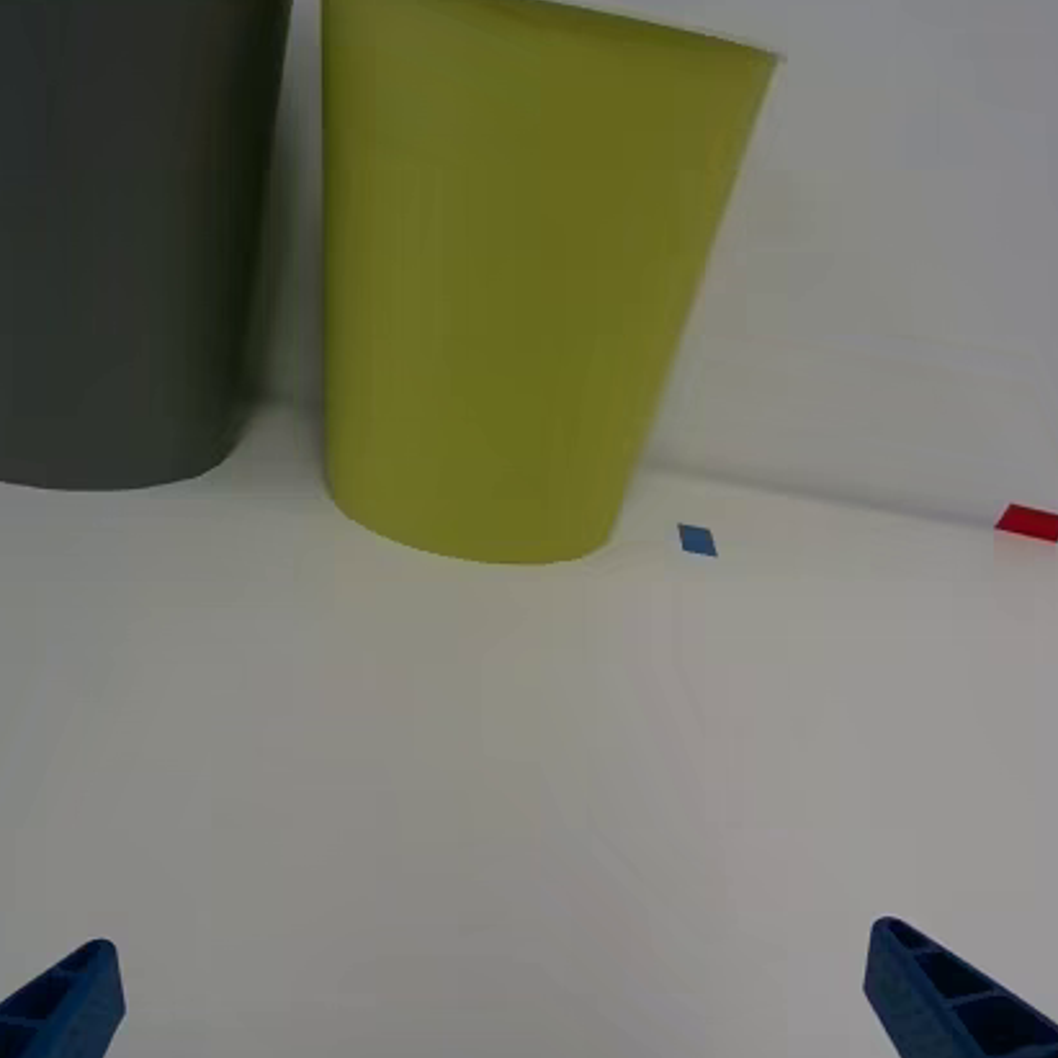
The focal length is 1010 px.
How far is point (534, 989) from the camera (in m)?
0.27
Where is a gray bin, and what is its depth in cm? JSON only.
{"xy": [75, 202], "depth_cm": 40.4}
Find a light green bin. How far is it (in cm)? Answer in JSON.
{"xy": [529, 266], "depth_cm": 41.0}
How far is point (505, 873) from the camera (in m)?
0.31
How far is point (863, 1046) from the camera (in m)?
0.27
